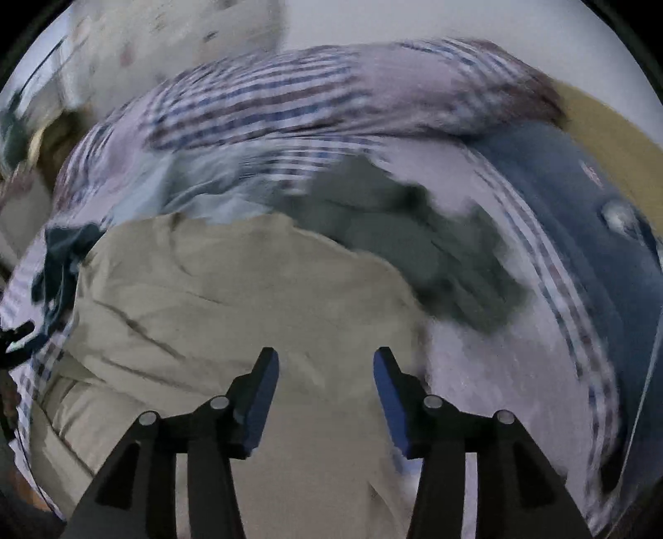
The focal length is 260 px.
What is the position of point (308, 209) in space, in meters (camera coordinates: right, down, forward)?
(-0.023, -0.096, 0.303)

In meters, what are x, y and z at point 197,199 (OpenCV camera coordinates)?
(-0.215, -0.145, 0.366)

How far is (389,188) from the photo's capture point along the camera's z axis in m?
0.293

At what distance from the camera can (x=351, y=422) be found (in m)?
0.204

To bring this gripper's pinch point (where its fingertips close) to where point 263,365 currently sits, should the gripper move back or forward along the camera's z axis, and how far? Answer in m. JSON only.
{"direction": "back", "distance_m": 0.031}

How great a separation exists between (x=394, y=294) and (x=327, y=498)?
215 mm

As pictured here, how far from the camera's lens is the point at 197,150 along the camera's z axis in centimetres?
53.6

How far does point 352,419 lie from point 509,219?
470 millimetres

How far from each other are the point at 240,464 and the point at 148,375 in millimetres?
140

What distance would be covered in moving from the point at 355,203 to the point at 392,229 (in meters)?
0.054

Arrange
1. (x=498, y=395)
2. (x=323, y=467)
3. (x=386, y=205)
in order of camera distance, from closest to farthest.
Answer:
(x=323, y=467)
(x=498, y=395)
(x=386, y=205)

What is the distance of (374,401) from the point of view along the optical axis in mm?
218

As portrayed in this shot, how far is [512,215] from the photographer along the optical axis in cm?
41.3

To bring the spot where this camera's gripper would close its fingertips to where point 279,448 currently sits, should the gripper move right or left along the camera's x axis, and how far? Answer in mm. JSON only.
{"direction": "left", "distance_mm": 43}

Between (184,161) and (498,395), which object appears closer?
(498,395)

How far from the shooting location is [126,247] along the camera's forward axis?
0.298 meters

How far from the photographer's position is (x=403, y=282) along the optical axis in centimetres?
27.5

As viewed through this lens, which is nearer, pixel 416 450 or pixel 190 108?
pixel 416 450

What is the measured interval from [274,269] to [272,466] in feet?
0.707

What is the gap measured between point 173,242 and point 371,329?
0.301 metres

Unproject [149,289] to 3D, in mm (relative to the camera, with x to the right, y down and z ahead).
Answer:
(-246, 2, 290)

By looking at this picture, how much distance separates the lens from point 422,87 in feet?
1.507

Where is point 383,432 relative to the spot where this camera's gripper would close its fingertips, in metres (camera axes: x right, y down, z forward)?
(0.050, 0.094, 0.070)

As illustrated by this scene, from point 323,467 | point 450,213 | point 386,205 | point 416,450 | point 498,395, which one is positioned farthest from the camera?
point 450,213

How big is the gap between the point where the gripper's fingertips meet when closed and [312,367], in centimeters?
11.6

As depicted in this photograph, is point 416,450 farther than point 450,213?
No

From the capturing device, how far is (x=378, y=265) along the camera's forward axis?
0.281 meters
